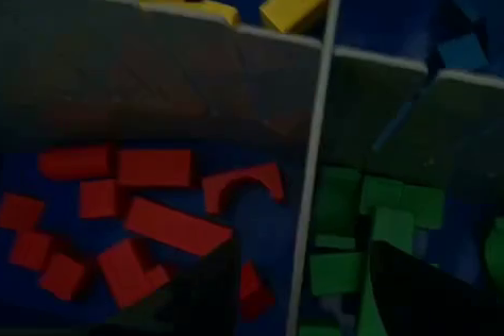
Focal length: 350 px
sideways offset the small red block seen at [21, 208] vs gripper
Use inches. Answer: left: 9.3 inches
What's the left-right separation from the fingertips to the green block seen at [335, 267] in inches? Answer: right: 1.2 inches
Suppose you drive the end effector forward by 9 inches. Would you still come up short of the small red block seen at [21, 208]? Return a boolean. Answer: false
If I want the jaws centered on the green block seen at [335, 267] vertically in the wrist view, how far up or down do I go in inches? Answer: down: 3.2 inches
What's the forward offset of the green block seen at [335, 267] from the fingertips along the tool axis in inches? Answer: around 4.8 inches
